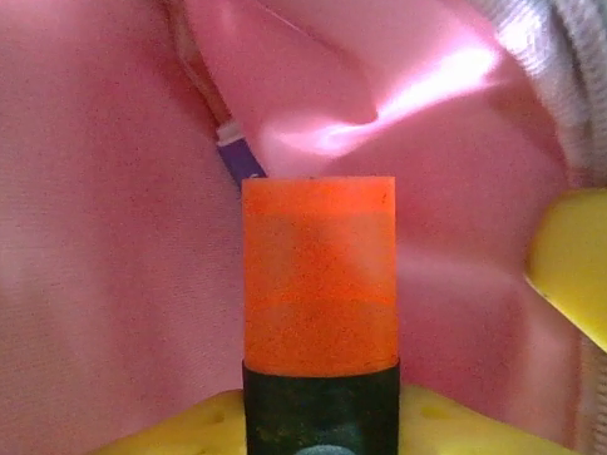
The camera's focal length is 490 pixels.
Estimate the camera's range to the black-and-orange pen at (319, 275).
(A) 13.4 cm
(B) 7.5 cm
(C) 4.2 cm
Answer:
B
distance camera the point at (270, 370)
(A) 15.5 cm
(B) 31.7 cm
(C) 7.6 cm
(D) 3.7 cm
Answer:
C
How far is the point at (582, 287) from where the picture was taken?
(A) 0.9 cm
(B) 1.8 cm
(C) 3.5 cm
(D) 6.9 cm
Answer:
D
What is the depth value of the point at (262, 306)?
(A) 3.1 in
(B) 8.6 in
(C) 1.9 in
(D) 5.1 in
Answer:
A
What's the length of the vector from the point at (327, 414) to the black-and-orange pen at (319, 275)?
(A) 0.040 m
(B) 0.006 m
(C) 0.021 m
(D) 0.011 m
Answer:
C
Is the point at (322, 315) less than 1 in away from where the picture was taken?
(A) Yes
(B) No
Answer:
B
